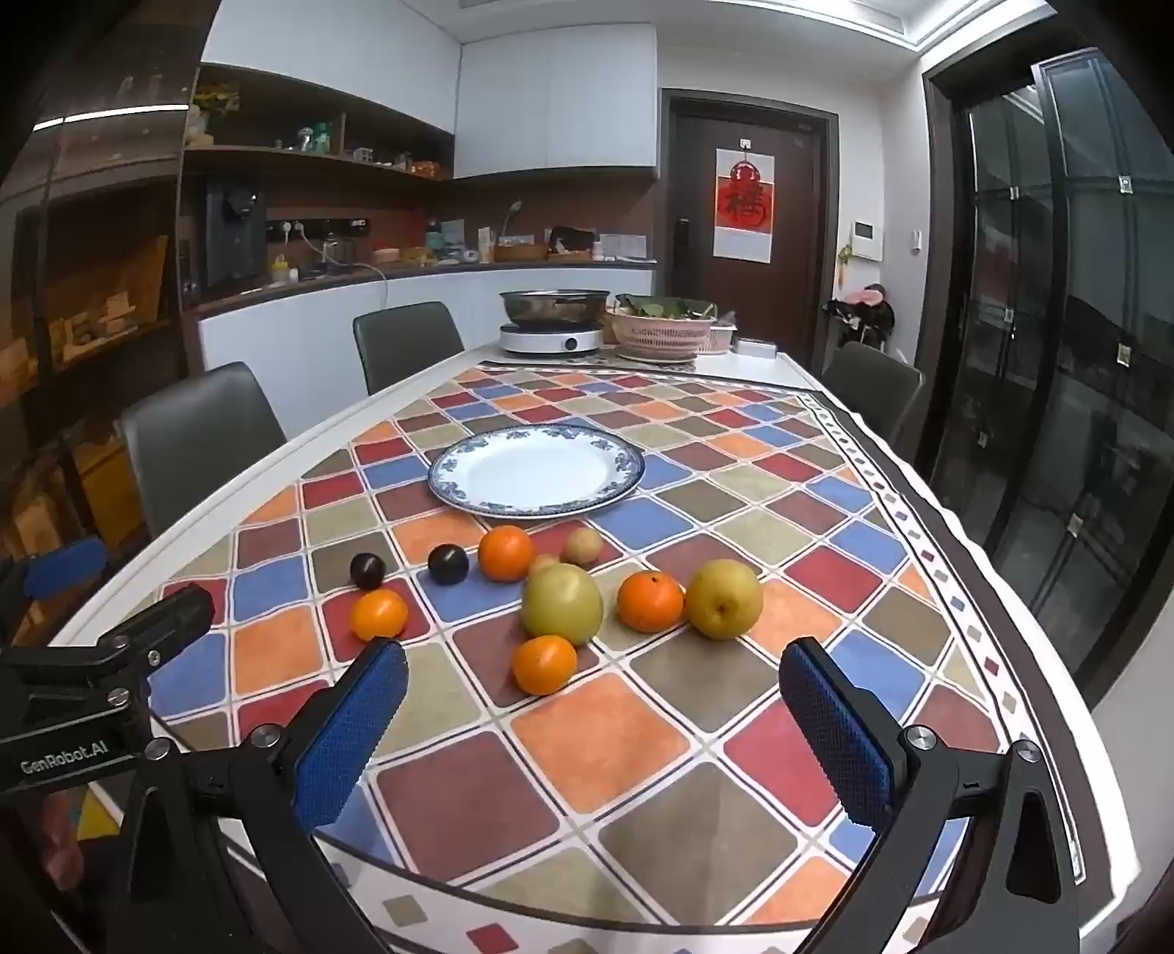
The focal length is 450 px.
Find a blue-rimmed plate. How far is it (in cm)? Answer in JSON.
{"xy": [536, 472], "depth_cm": 45.5}
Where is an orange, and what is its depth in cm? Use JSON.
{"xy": [650, 601], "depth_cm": 25.7}
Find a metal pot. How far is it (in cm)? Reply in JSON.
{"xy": [532, 310], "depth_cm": 94.0}
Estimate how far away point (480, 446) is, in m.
0.498
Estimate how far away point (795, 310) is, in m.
2.214
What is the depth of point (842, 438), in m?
0.596
